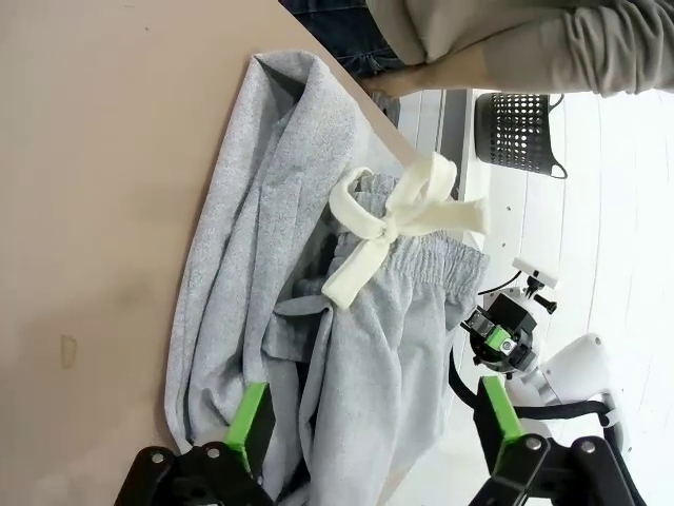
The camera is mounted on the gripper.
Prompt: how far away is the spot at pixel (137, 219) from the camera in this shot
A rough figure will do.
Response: 13 cm

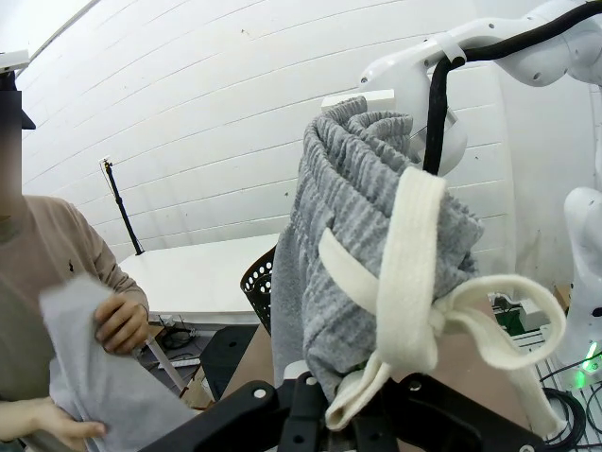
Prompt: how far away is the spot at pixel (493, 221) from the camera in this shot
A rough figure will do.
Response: 158 cm

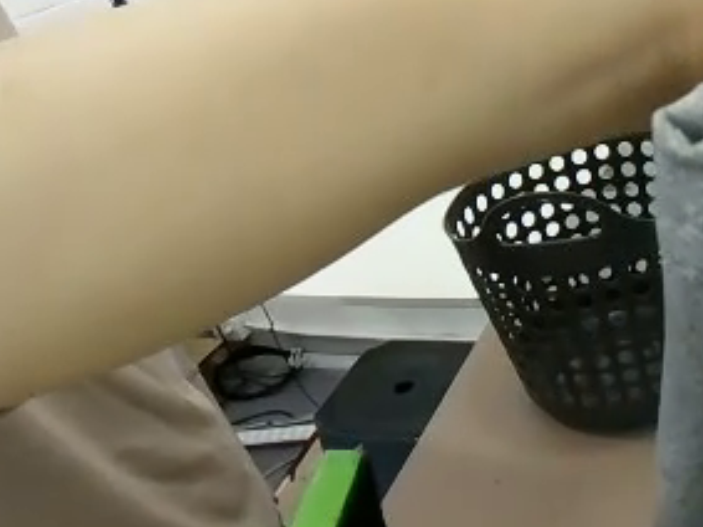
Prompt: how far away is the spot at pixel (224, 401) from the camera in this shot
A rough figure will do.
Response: 258 cm

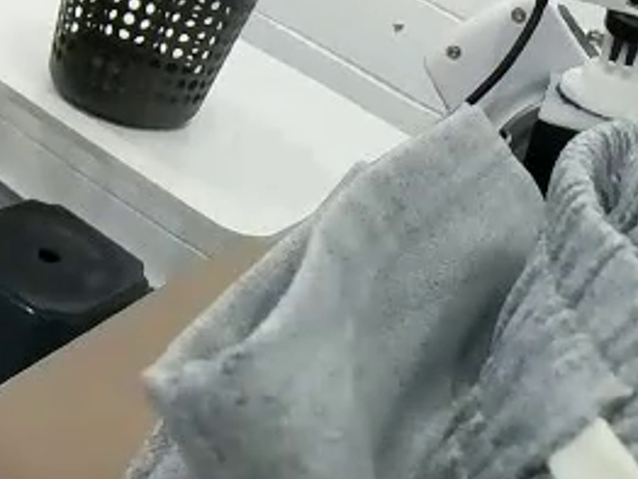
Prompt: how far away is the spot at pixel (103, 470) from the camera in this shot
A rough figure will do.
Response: 53 cm

